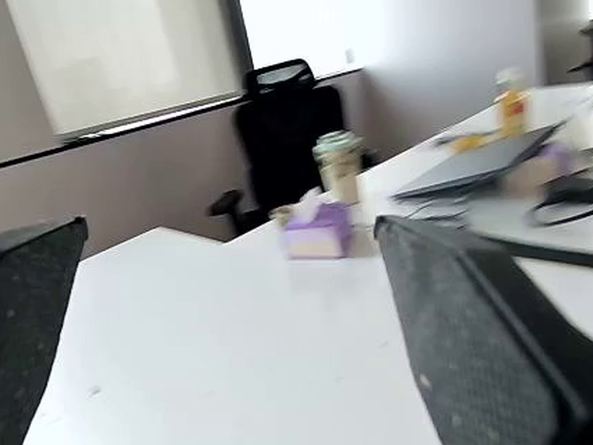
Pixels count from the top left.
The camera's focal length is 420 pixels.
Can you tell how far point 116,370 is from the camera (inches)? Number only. 20.3
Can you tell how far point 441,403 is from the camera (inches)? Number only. 3.1
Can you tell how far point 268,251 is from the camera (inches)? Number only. 30.7
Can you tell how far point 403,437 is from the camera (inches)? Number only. 15.0
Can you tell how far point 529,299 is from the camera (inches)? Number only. 2.6
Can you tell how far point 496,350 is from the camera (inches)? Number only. 2.6
